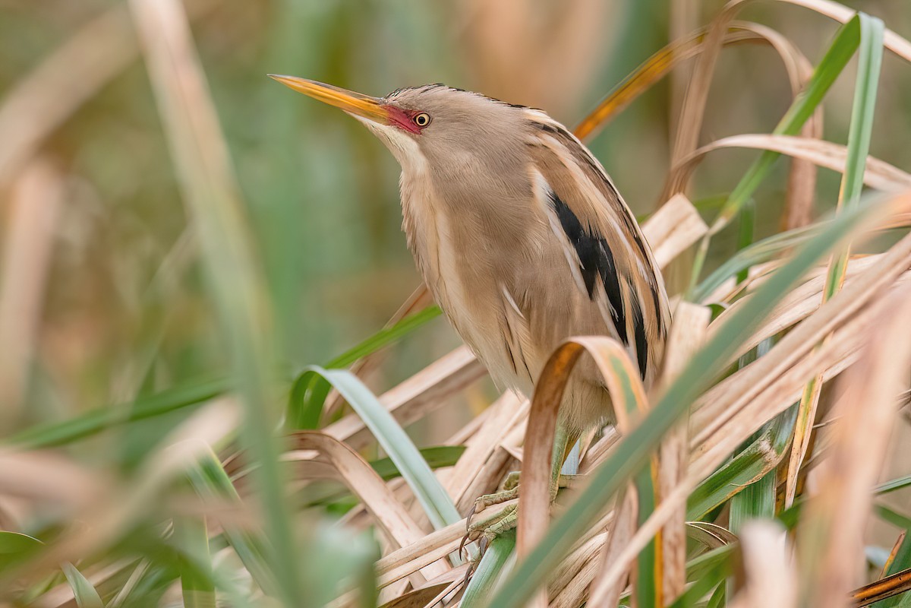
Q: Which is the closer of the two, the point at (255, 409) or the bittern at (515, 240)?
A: point at (255, 409)
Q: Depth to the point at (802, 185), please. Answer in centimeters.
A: 68.8
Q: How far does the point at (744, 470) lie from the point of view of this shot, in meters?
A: 0.529
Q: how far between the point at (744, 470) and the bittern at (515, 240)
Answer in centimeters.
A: 13.1
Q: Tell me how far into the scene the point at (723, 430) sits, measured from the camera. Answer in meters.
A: 0.484
